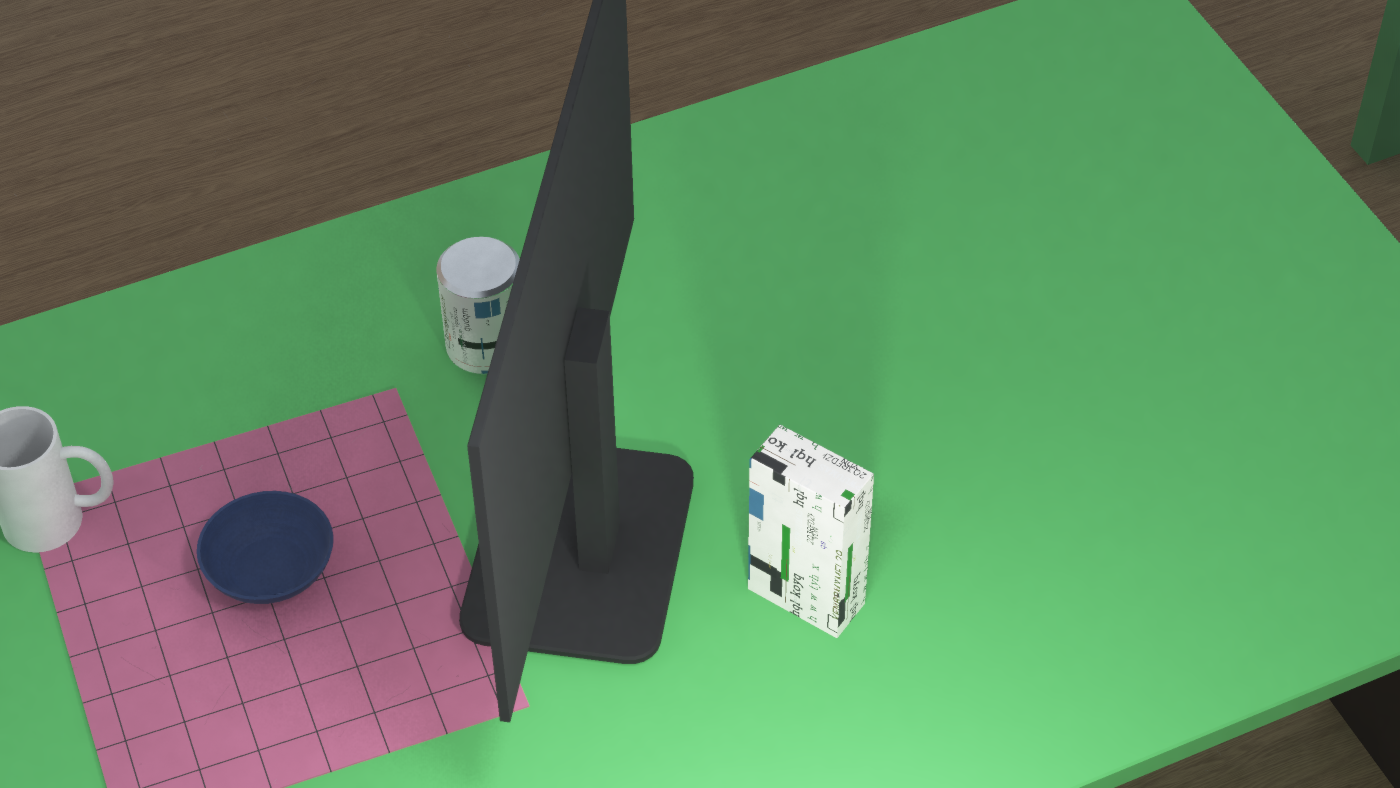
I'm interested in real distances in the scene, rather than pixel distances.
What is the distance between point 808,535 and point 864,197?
1.685 ft

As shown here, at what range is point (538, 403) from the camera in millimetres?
1910

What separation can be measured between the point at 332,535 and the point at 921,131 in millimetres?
741

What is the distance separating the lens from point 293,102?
3.839 meters

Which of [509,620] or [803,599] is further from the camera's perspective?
[803,599]

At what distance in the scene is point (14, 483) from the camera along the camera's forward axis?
215.6 cm

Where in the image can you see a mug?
[41, 481]

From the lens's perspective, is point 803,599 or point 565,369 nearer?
point 565,369

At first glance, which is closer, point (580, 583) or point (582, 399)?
point (582, 399)

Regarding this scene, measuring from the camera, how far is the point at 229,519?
2.220 metres

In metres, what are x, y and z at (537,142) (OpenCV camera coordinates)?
(-0.235, -0.364, 3.781)

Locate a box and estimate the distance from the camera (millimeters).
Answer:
(809, 530), 2083 millimeters

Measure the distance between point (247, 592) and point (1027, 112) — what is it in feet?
3.001

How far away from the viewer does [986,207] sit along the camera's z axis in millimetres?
2489

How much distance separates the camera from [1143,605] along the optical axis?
2187 mm

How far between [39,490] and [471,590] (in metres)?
0.368

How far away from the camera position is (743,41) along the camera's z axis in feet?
12.854

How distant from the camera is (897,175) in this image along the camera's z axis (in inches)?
99.10

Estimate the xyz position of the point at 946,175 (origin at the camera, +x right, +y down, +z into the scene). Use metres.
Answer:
(0.238, -0.211, 2.517)
